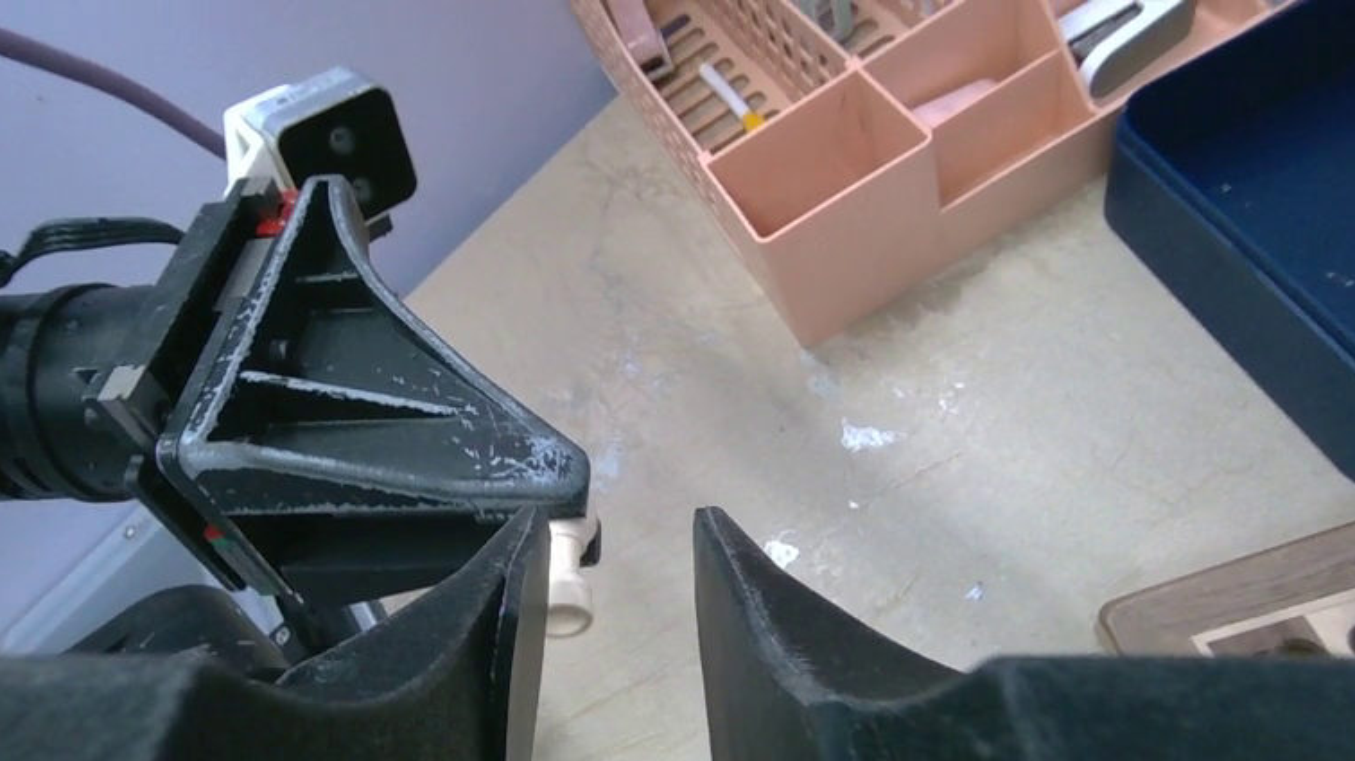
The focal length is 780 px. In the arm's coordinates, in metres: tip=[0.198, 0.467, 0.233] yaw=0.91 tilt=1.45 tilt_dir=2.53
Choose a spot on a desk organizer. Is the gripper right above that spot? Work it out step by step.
Desk organizer: pixel (853, 196)
Spot straight below the gripper: (844, 730)
Gap right in the image ≈ 0.050 m
Gap up in the image ≈ 0.196 m
Image right, in the arm's axes = (cos(yaw), sin(yaw)) = (cos(0.91), sin(0.91)) = (0.614, 0.790)
Image up, in the arm's axes = (-sin(yaw), cos(yaw)) = (-0.790, 0.614)
Move = gap right × image right + gap up × image up = 0.050 × (0.614, 0.790) + 0.196 × (-0.790, 0.614) = (-0.124, 0.160) m
Target = tip + move = (0.198, 0.467) + (-0.124, 0.160) = (0.074, 0.627) m
Length of the move = √((-0.124)² + 0.160²) = 0.202 m
Lined up (within 0.02 m)? 0.202 ≥ 0.02, so no
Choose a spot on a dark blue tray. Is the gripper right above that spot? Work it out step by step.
Dark blue tray: pixel (1239, 192)
Spot straight below the gripper: (844, 730)
Gap right in the image ≈ 0.210 m
Gap up in the image ≈ 0.211 m
Image right, in the arm's axes = (cos(yaw), sin(yaw)) = (cos(0.91), sin(0.91)) = (0.614, 0.790)
Image up, in the arm's axes = (-sin(yaw), cos(yaw)) = (-0.790, 0.614)
Move = gap right × image right + gap up × image up = 0.210 × (0.614, 0.790) + 0.211 × (-0.790, 0.614) = (-0.038, 0.295) m
Target = tip + move = (0.198, 0.467) + (-0.038, 0.295) = (0.160, 0.762) m
Length of the move = √((-0.038)² + 0.295²) = 0.297 m
Lined up (within 0.02 m)? 0.297 ≥ 0.02, so no
